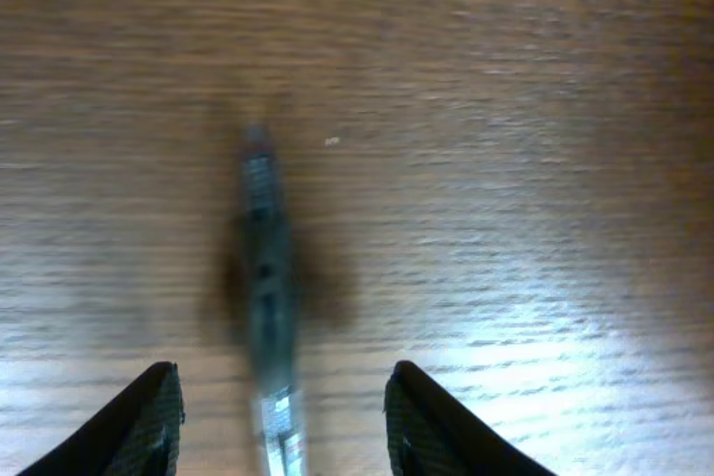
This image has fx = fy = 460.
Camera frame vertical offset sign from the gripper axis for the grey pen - Up
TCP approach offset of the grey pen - 0.4 in
